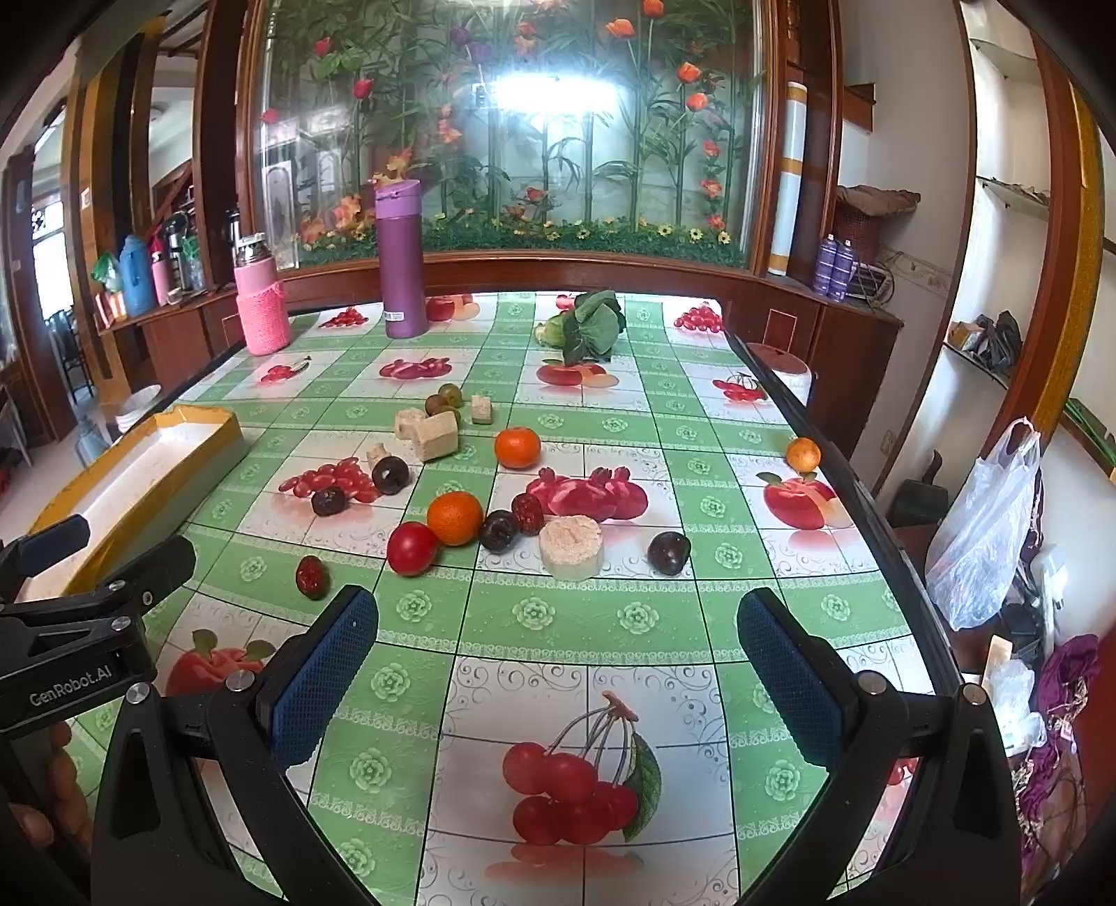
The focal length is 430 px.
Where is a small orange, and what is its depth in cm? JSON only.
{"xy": [455, 517], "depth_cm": 25.0}
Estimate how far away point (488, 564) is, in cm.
25.5
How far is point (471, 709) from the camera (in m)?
0.177
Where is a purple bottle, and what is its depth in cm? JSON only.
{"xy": [401, 199], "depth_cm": 44.5}
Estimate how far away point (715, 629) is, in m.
0.217
